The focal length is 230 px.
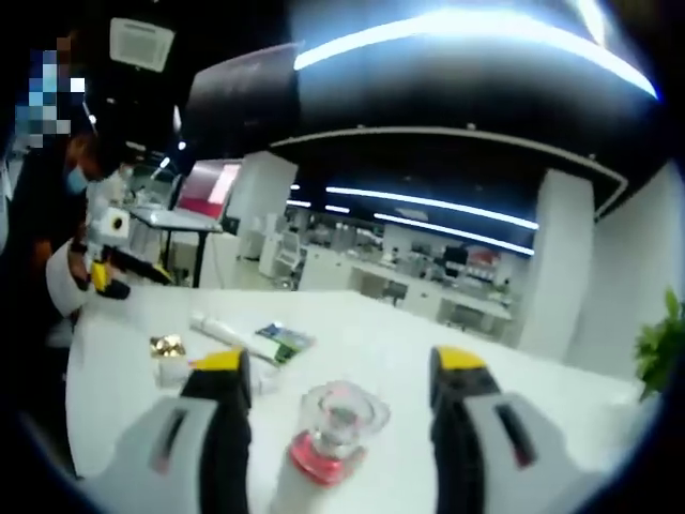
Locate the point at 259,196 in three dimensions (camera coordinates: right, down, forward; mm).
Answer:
(-1748, -1250, 4513)

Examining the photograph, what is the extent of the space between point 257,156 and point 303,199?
1.508m

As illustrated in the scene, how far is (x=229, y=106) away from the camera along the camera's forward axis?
0.607m

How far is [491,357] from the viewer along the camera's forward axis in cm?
58.9

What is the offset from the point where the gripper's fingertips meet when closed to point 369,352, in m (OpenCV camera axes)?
(0.059, 0.182, 0.375)

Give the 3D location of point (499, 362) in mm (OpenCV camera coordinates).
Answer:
(530, 361, 546)

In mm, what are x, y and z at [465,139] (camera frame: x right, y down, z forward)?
(1685, -1554, 2411)

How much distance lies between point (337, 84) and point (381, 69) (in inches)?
25.25

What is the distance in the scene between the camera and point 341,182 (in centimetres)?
502.8

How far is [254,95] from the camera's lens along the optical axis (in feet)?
1.847

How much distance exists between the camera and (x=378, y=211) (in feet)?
16.410

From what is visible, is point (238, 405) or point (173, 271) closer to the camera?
point (238, 405)

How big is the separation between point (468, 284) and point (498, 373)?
4.495 metres

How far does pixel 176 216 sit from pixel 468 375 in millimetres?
802

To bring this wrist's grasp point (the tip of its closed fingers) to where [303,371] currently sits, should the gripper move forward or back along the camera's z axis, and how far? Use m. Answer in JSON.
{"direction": "forward", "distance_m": 0.234}

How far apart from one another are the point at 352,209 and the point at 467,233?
271.8 cm

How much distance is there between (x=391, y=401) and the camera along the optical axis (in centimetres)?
32.2

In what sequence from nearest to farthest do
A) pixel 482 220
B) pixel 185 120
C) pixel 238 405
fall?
pixel 238 405
pixel 185 120
pixel 482 220

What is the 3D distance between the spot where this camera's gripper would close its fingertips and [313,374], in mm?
288

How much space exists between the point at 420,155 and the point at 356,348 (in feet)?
11.801

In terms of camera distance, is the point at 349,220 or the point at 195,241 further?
the point at 349,220

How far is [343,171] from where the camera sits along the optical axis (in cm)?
494.0

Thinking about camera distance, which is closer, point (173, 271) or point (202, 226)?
point (202, 226)

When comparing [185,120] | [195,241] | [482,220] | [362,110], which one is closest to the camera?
[185,120]

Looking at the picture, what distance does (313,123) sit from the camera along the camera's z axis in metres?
3.194

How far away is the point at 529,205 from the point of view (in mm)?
2897

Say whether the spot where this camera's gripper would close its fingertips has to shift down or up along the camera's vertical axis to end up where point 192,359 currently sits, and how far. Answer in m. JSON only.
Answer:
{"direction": "down", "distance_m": 0.114}
